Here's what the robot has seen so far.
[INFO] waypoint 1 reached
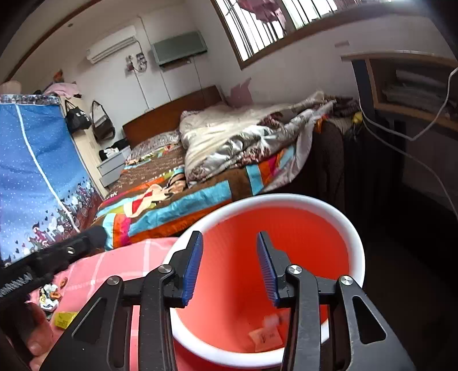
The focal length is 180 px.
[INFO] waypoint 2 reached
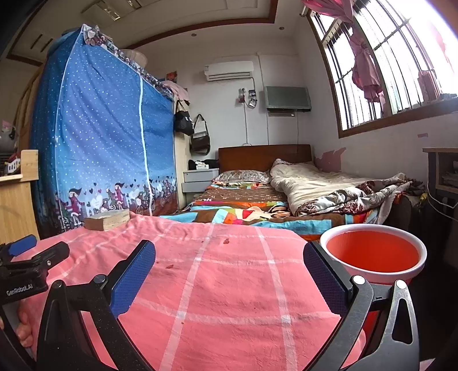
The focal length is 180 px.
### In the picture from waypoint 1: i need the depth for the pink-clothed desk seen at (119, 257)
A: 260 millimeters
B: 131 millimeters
A

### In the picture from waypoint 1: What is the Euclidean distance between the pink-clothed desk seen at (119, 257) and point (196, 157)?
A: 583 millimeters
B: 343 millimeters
A

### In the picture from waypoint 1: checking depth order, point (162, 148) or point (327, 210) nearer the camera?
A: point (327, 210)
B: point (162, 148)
A

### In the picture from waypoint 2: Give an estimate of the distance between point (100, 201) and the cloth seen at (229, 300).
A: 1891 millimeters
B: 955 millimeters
B

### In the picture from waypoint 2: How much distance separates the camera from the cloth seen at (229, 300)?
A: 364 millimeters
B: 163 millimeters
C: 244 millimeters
B

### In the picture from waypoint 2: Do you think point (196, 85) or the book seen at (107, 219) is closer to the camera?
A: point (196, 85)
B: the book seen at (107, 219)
B

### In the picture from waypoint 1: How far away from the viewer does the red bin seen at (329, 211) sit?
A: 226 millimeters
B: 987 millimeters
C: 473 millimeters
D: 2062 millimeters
A

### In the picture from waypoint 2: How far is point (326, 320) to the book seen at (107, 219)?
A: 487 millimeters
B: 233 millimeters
A

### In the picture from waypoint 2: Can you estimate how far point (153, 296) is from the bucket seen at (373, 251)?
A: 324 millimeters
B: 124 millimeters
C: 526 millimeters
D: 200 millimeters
C

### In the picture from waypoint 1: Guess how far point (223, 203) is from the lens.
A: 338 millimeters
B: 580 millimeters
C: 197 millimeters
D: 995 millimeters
B

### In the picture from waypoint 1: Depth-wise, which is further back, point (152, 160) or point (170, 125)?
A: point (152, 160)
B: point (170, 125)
B

